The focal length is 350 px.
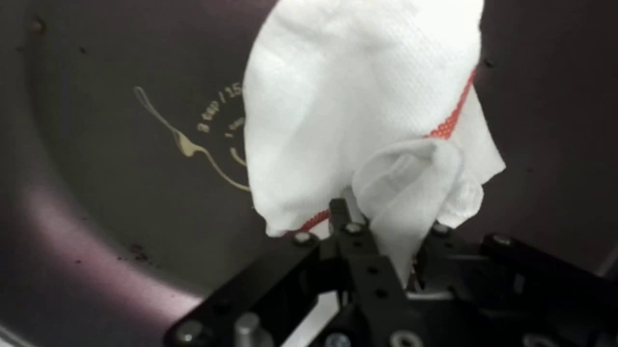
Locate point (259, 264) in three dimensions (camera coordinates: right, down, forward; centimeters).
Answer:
(-1.5, 2.7, 10.7)

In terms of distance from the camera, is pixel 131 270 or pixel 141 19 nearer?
pixel 141 19

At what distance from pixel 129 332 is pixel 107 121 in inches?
4.81

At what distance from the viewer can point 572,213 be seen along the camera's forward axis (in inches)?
8.42

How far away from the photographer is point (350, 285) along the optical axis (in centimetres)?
9.7

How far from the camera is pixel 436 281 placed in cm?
11.2

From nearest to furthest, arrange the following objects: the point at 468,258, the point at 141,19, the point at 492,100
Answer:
the point at 468,258
the point at 141,19
the point at 492,100

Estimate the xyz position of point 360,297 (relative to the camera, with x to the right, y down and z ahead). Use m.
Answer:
(0.012, 0.029, 0.085)

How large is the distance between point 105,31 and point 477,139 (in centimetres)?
17.5

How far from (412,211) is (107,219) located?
174 mm

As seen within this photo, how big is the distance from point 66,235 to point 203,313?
0.158 metres

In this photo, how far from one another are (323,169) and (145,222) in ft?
0.378

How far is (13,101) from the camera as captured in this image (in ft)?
0.587

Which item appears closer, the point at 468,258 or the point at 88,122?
the point at 468,258

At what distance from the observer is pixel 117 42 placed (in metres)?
0.163

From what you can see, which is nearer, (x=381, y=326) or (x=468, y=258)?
(x=381, y=326)

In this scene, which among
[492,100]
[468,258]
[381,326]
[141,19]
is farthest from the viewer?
[492,100]

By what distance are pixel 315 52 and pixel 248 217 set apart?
0.327ft

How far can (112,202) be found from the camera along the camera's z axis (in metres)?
0.202

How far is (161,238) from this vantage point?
21.0 cm

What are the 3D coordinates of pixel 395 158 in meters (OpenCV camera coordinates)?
(0.034, -0.006, 0.139)

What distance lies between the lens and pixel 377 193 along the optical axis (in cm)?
14.1

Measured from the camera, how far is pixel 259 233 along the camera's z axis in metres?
0.205
